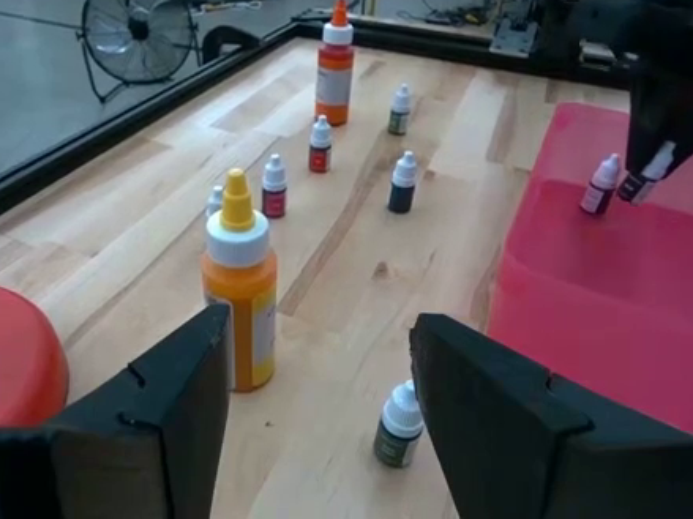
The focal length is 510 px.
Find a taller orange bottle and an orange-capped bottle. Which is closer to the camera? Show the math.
Taller orange bottle: at (335, 65), depth: about 49.6 cm
Orange-capped bottle: at (242, 284), depth: about 22.7 cm
Compare the depths: 22.7 < 49.6
Closer to the camera: orange-capped bottle
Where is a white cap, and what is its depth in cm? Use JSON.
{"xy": [398, 426], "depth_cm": 22.2}
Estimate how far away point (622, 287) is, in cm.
34.0
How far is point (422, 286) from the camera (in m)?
0.341
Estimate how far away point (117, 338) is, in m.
0.300
